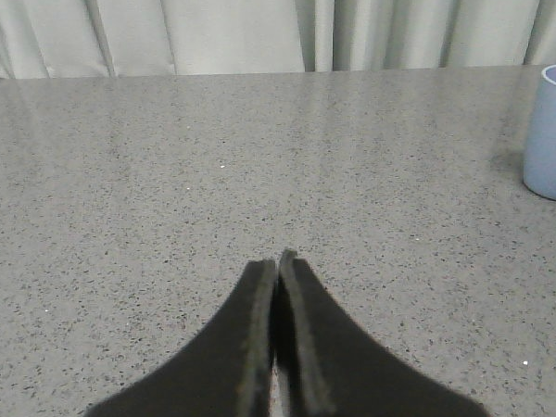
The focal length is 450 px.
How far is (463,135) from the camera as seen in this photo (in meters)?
0.515

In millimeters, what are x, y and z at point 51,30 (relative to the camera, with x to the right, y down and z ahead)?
(-307, -242, 609)

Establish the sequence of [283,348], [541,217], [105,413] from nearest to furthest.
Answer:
[105,413] < [283,348] < [541,217]

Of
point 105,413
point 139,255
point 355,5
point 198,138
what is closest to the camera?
point 105,413

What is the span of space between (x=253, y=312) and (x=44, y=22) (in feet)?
2.149

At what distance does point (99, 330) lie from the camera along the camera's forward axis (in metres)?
0.294

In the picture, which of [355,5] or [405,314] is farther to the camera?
[355,5]

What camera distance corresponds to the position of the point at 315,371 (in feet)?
0.231

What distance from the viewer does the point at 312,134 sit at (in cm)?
51.8

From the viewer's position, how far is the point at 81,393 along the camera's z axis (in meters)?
0.259

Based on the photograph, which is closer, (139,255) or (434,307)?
(434,307)

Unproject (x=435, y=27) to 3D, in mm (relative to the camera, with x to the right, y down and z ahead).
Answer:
(238, -273, 676)

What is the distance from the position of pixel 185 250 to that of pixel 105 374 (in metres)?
0.110

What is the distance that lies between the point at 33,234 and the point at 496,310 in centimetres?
35.0

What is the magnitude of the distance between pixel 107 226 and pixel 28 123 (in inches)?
9.77

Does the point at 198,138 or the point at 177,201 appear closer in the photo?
the point at 177,201

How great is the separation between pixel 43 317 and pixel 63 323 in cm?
1.6

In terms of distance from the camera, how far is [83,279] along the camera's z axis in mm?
330

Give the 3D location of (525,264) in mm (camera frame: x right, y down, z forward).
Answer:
(185, 42, 346)

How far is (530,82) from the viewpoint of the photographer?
65.2 centimetres

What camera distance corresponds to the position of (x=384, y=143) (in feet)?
1.647

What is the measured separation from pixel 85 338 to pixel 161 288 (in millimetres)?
56

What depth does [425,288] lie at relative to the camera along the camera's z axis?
0.325 m
